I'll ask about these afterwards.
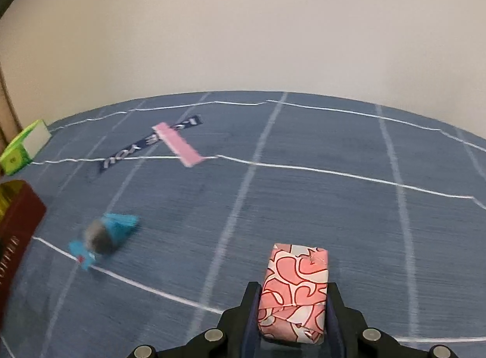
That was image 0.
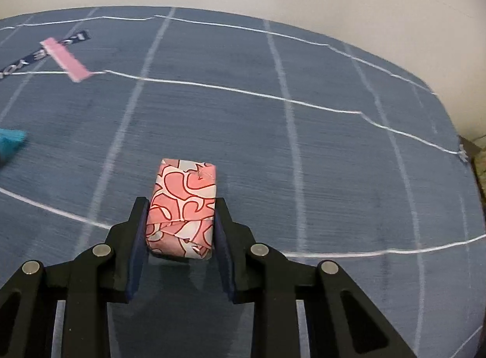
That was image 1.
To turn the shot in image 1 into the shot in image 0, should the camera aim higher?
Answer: yes
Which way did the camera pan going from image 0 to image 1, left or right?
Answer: right
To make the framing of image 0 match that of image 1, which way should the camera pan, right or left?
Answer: right
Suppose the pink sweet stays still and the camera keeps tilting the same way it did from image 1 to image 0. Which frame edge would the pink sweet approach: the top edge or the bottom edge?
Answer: the bottom edge
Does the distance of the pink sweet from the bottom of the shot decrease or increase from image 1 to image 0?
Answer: decrease
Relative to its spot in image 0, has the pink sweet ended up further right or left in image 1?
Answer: left
